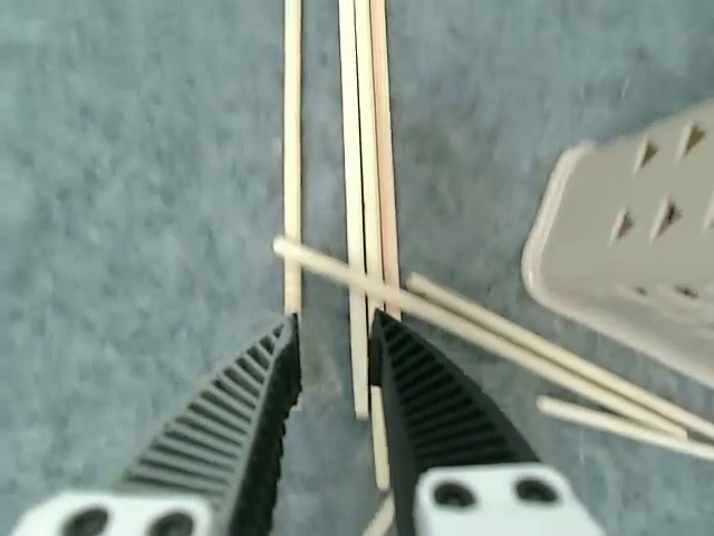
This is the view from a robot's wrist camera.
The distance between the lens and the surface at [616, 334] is 0.21 metres.
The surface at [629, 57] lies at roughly 0.22 metres from the camera.
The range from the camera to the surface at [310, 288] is 0.17 metres.
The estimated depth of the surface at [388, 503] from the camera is 0.18 metres.
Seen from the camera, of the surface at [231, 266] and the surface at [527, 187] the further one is the surface at [527, 187].
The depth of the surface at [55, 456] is 0.15 metres.
